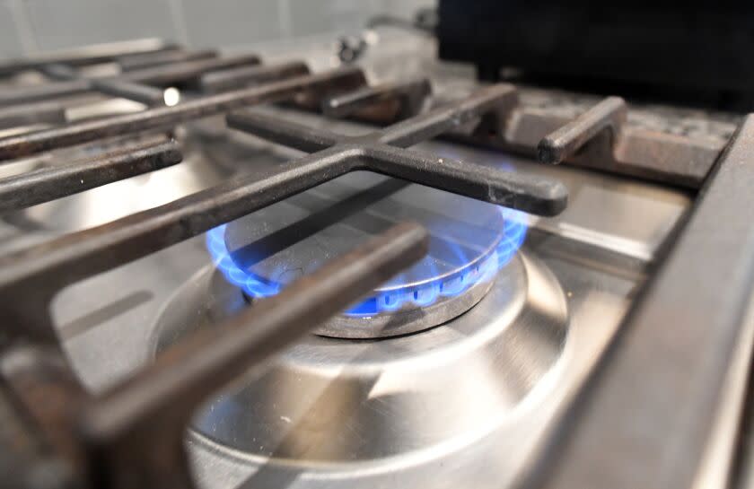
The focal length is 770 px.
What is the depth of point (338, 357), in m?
0.200
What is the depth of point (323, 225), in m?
0.231
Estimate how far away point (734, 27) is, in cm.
30.6
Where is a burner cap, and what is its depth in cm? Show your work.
Location: (358, 221)
Opposite edges: (210, 242), (512, 253)
Size in the image = √((512 − 210)² + (253 − 242)²) = 302 px
Physical size ≈ 8.7 cm
Depth = focal length × physical size / size in the image = 770 × 8.7 / 302 = 22.2 cm
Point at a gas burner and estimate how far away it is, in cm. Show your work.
Location: (381, 378)
Opposite edges: (197, 414), (564, 345)
Size in the image = √((564 − 197)² + (414 − 345)²) = 373 px
Physical size ≈ 9.4 cm
Depth = focal length × physical size / size in the image = 770 × 9.4 / 373 = 19.4 cm
